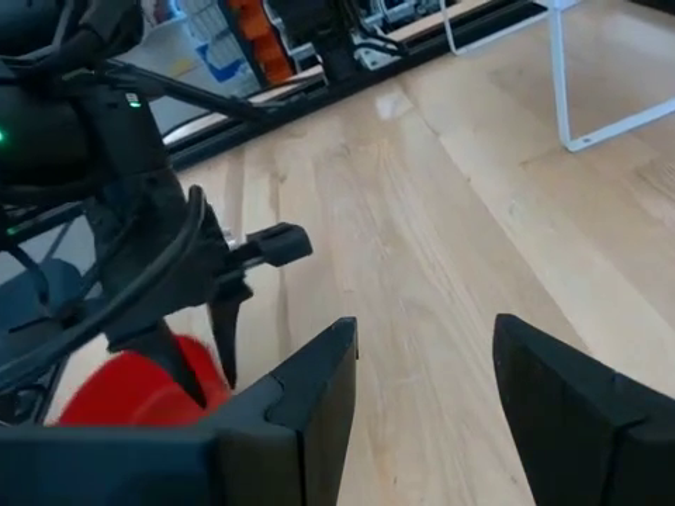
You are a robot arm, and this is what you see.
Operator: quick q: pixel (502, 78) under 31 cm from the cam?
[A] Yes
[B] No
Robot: [B]
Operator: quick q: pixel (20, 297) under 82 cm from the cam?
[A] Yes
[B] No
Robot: [B]
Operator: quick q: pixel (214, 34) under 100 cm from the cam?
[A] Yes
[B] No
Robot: [B]
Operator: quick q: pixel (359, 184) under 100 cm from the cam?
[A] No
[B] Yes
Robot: [B]
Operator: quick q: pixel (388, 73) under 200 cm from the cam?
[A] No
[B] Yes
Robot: [B]
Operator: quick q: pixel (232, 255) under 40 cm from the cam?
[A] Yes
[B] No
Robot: [A]
